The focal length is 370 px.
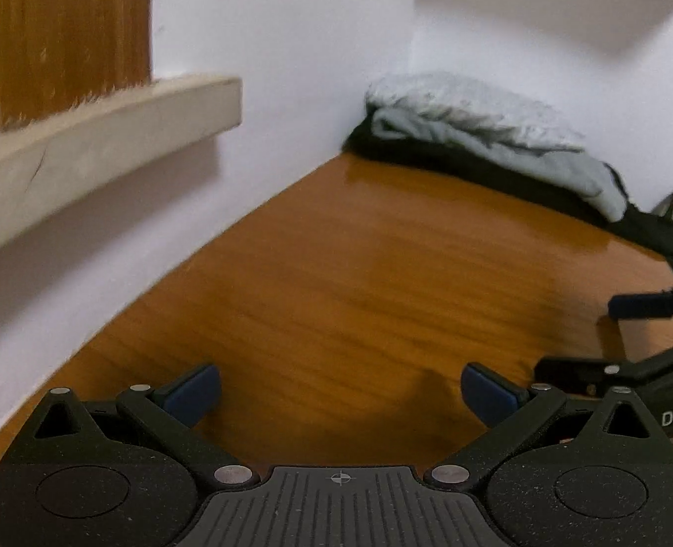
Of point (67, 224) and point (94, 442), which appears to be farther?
point (67, 224)

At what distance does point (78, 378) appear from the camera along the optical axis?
0.144 m

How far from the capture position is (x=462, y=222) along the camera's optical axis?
0.301 metres

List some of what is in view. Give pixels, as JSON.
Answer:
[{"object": "pale stone window ledge", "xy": [86, 130]}]

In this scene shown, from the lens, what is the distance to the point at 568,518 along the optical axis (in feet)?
0.144

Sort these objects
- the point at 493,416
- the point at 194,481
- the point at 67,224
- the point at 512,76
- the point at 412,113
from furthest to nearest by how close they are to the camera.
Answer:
1. the point at 512,76
2. the point at 412,113
3. the point at 67,224
4. the point at 493,416
5. the point at 194,481

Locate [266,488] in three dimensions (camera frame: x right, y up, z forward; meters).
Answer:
(-0.013, -0.040, 0.060)

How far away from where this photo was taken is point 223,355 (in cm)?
17.1

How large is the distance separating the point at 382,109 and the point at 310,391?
0.357 m

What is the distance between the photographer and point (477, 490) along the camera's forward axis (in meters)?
0.060

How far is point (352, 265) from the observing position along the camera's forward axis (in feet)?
0.779

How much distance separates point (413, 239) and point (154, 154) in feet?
0.622

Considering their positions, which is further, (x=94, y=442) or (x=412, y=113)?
(x=412, y=113)

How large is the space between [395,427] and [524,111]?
454mm

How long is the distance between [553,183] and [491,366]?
273 mm

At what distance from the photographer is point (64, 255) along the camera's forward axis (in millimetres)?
142

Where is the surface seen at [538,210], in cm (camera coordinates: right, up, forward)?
(20.8, 6.5, 34.5)

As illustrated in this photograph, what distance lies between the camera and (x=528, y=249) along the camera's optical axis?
278 mm
